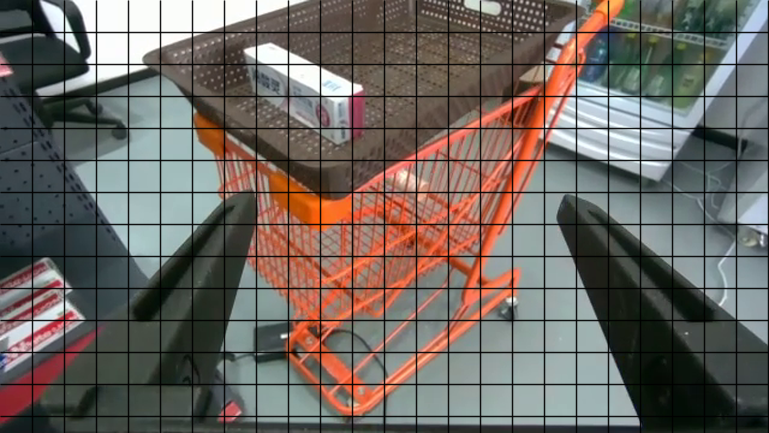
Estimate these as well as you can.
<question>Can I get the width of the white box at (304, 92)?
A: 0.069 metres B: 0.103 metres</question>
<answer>A</answer>
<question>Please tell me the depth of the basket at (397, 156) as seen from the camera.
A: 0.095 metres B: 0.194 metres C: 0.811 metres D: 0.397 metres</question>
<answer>D</answer>
